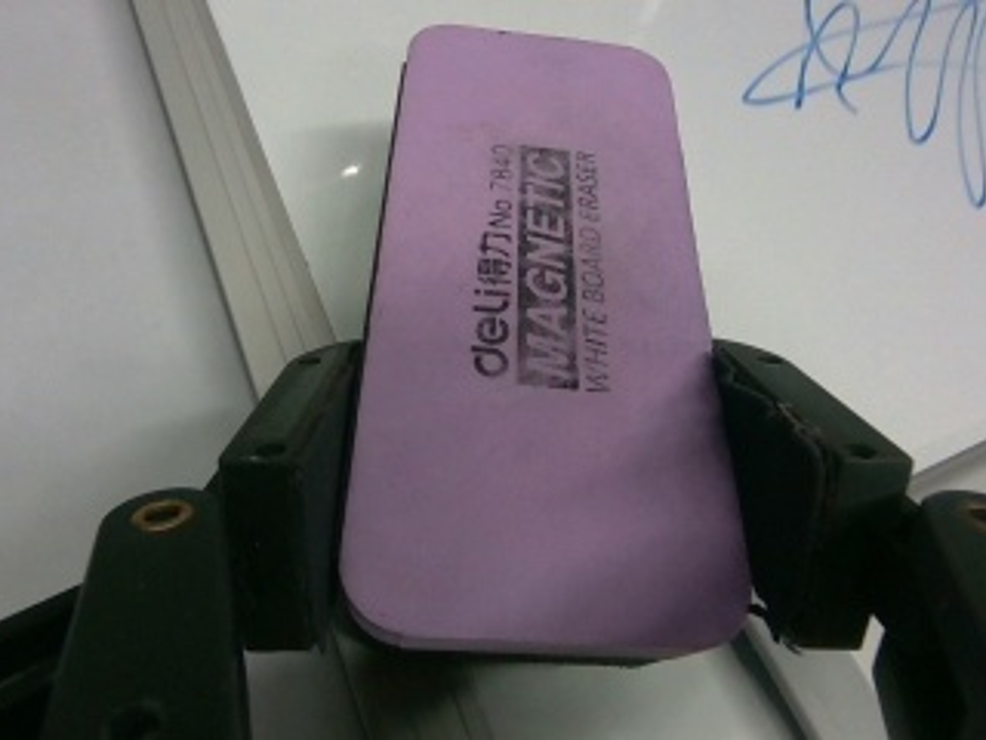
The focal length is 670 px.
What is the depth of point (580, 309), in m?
0.099
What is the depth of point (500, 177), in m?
0.112
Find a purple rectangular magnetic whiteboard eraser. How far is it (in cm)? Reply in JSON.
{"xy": [543, 541], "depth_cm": 8.3}
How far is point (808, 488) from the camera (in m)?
0.073
